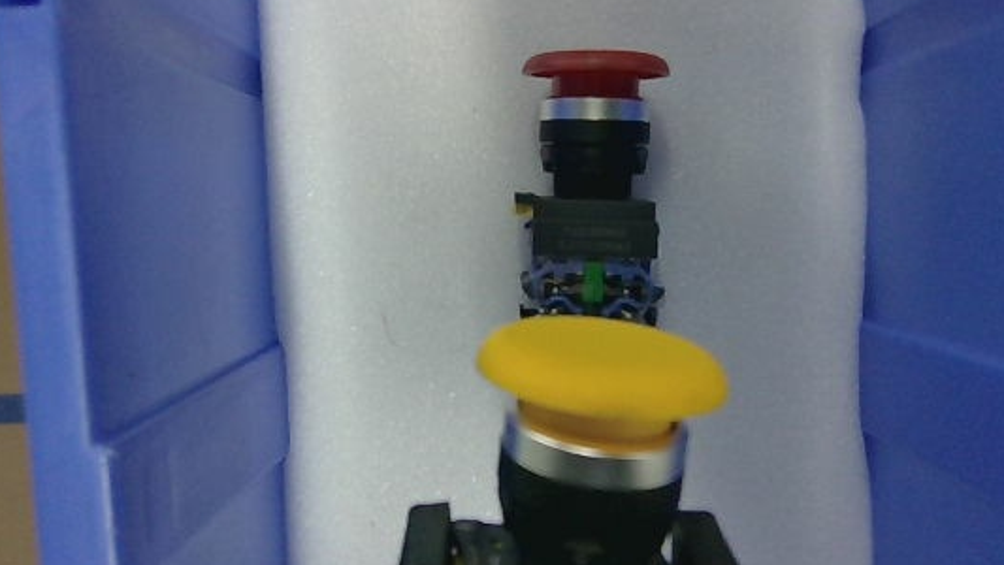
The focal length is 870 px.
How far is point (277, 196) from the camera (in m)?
0.255
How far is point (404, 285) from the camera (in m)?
0.256
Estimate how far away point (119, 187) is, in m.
0.169
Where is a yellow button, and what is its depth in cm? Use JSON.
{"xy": [599, 368], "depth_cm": 13.3}
